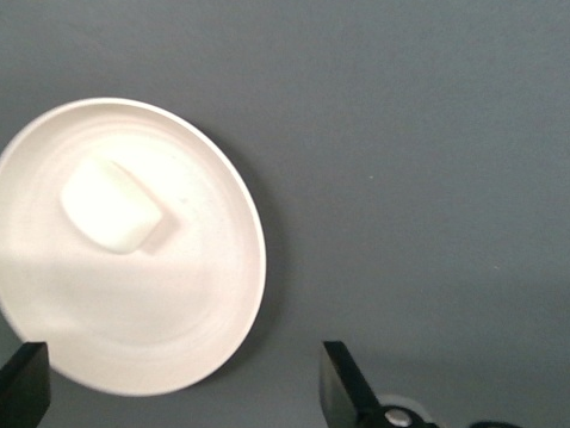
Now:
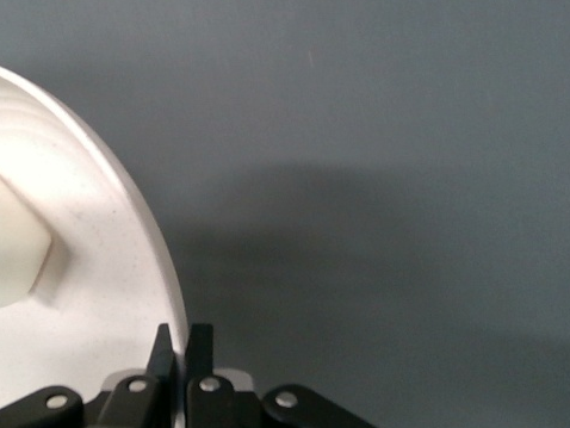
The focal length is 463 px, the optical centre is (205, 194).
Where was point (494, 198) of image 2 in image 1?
[440, 97]
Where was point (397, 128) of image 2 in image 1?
[340, 26]
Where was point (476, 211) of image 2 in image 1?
[423, 113]
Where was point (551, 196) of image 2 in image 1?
[494, 91]
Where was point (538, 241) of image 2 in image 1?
[483, 140]
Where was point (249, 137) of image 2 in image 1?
[180, 45]
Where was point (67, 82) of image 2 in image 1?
out of view
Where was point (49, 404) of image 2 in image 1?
on the gripper
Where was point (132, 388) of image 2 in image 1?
on the gripper
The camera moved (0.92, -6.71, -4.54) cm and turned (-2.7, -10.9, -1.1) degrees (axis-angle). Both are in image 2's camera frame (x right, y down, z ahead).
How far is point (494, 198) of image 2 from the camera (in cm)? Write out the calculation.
In image 1: (440, 97)
Lens distortion: small
Without the rotation = (440, 97) rotated by (2.7, 10.9, 1.1) degrees = (571, 66)
Disparity in y = 66 − 198 = -132 px
Pixels from centre = 66 − 194 = -128 px
Depth = (focal length × move down − pixels from centre × move ahead) / disparity = (463 × (-6.71) − (-128) × (-4.54)) / (-132) = (-3106.73 − 581.12) / (-132) = -3687.85 / (-132) = 27.9 cm
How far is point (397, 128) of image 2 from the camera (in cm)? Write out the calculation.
In image 1: (340, 26)
Lens distortion: small
Without the rotation = (340, 26) rotated by (2.7, 10.9, 1.1) degrees = (450, -10)
Disparity in y = -10 − 128 = -138 px
Pixels from centre = -10 − 194 = -204 px
Depth = (focal length × move down − pixels from centre × move ahead) / disparity = (463 × (-6.71) − (-204) × (-4.54)) / (-138) = (-3106.73 − 926.16) / (-138) = -4032.89 / (-138) = 29.2 cm
